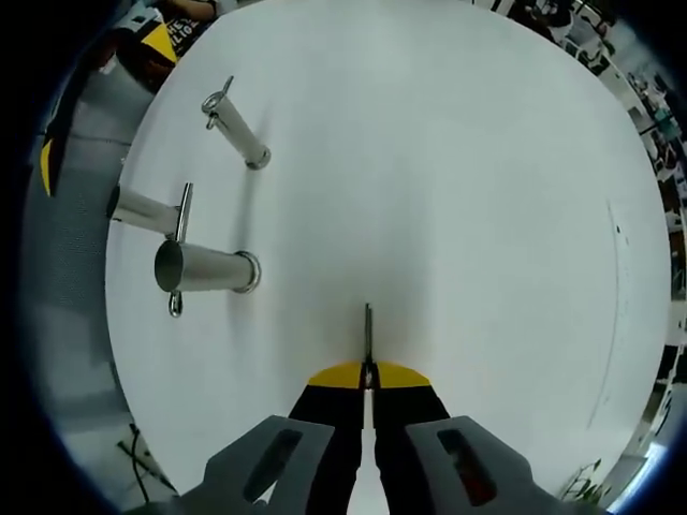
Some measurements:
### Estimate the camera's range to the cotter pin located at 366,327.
about 12.1 cm

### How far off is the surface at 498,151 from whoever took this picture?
about 13.0 cm

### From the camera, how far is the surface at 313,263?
about 12.4 cm

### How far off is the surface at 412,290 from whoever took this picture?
about 12.3 cm

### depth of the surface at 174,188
about 13.1 cm

